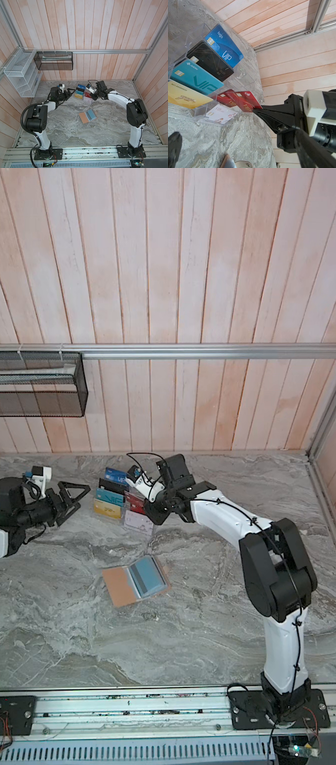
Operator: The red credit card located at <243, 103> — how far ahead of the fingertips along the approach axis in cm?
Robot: The approach depth from the fingertips to the red credit card located at <243, 103> is about 13.2 cm.
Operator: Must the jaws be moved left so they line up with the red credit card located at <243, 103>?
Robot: no
